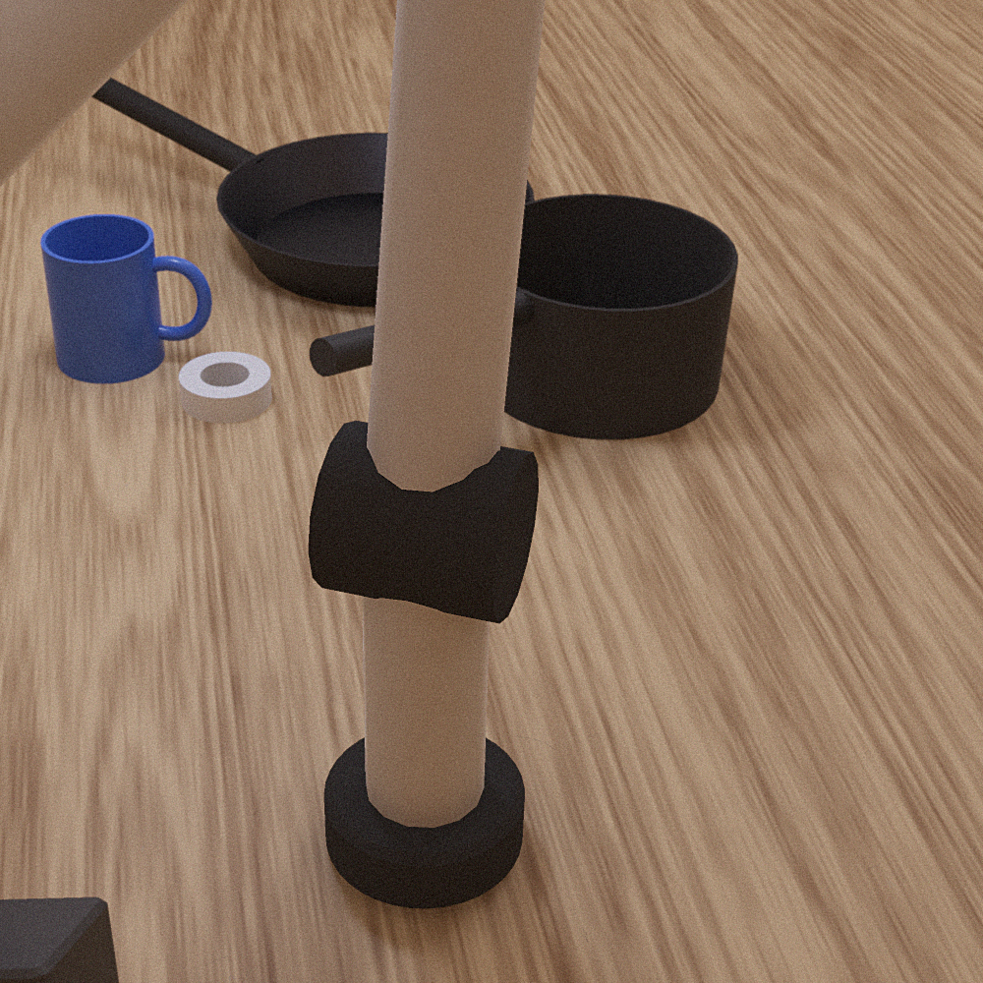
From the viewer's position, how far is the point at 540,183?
55.00 inches

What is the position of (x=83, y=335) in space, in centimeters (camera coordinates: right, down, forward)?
(-26.7, -10.2, 109.2)

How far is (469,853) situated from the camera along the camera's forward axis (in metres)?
0.73

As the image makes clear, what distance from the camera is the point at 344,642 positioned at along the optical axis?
89.9 cm

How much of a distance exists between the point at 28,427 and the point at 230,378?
13.4 centimetres

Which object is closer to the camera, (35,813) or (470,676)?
(470,676)

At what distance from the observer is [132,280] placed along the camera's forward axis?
1080mm

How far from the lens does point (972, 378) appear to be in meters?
1.15

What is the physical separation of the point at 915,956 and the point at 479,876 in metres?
0.20

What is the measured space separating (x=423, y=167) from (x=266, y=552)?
1.329ft

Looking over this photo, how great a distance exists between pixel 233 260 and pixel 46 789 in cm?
56.1

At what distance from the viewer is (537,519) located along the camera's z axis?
1.00 metres

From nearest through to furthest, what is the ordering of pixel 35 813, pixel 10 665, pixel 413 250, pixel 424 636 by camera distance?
pixel 413 250
pixel 424 636
pixel 35 813
pixel 10 665

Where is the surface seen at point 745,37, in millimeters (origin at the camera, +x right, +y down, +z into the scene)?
(260, -464, 1706)

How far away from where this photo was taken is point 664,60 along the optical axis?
1.65 meters

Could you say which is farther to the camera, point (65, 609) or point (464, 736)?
point (65, 609)

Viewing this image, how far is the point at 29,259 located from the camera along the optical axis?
4.127 feet
